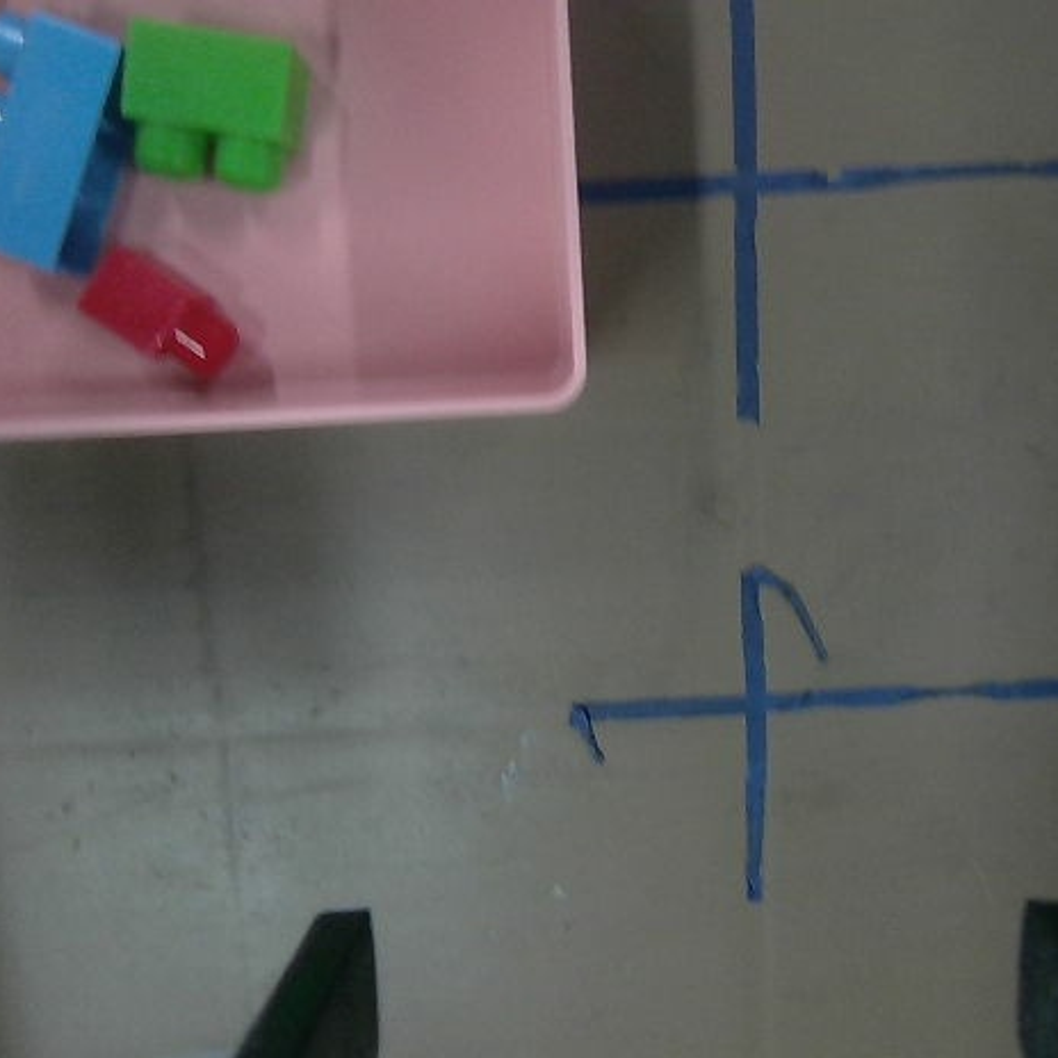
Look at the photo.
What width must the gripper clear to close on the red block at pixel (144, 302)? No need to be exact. 34 mm
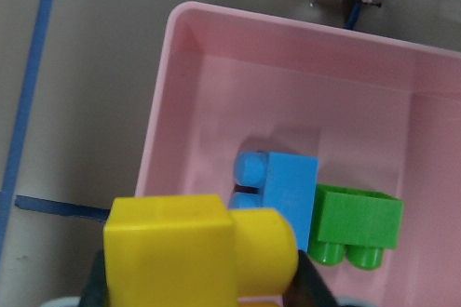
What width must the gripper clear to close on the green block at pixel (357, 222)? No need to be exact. 66 mm
